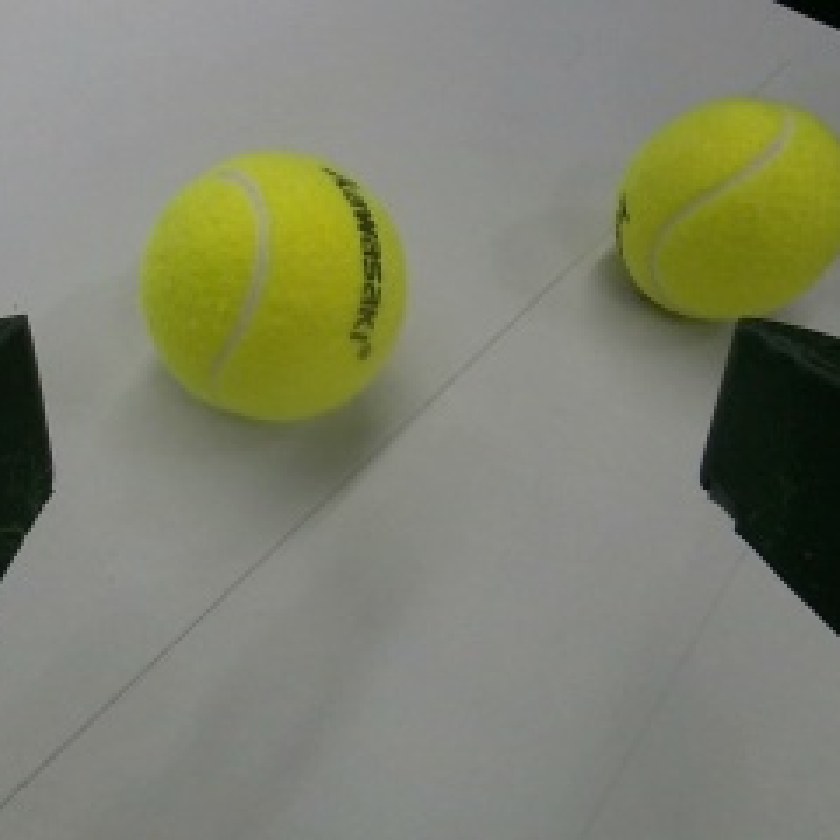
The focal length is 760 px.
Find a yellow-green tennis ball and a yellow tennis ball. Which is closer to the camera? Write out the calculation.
Yellow-green tennis ball: pixel (740, 183), depth ~ 21.0 cm
Yellow tennis ball: pixel (274, 264), depth ~ 16.4 cm
Depths: 16.4 < 21.0
Closer to the camera: yellow tennis ball
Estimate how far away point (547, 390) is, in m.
0.230
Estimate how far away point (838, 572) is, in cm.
7.7
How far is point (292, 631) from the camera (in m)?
0.177
